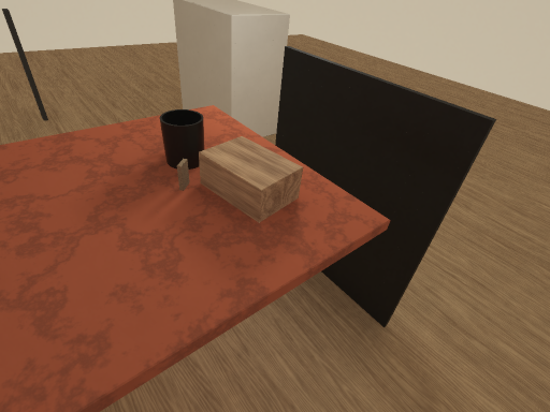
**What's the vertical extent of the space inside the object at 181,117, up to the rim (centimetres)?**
11

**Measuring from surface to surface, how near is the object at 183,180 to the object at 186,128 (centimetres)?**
5

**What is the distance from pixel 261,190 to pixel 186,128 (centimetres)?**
25

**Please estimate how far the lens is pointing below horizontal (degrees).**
38

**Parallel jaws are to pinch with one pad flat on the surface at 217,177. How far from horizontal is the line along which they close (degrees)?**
0

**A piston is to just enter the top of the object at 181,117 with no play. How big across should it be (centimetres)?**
9

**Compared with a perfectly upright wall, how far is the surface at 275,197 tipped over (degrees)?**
0

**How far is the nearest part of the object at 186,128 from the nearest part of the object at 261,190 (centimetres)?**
6

